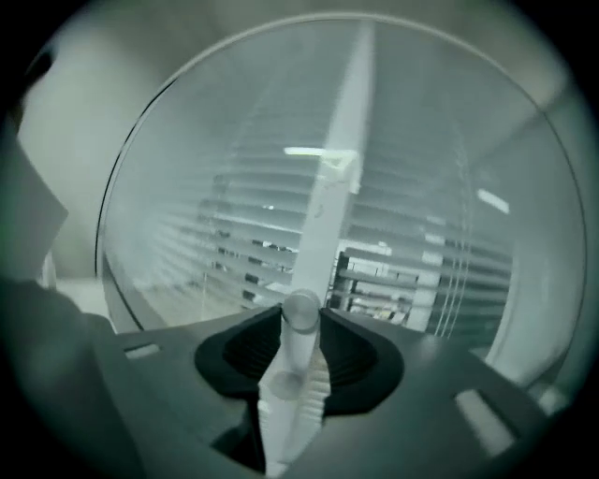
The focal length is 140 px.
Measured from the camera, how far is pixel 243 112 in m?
0.202

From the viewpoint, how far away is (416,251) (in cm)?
12.2

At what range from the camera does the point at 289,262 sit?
154 mm

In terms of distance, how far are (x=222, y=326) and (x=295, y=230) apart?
0.116m

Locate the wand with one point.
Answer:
[285, 381]

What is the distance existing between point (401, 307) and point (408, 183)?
0.134 metres

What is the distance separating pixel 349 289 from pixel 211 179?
25.7cm

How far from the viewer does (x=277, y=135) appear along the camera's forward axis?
177 mm

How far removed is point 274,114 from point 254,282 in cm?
25.5

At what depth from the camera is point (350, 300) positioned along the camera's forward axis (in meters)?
0.131

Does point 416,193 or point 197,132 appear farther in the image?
point 197,132

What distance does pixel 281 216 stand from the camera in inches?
6.41

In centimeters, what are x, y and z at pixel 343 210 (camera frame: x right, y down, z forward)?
(4.0, -2.5, 12.7)

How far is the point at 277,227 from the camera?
0.163 meters

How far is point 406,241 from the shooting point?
12.6cm

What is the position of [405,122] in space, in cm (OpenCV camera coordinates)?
(14.9, -16.3, 13.7)

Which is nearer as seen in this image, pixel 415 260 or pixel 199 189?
pixel 415 260
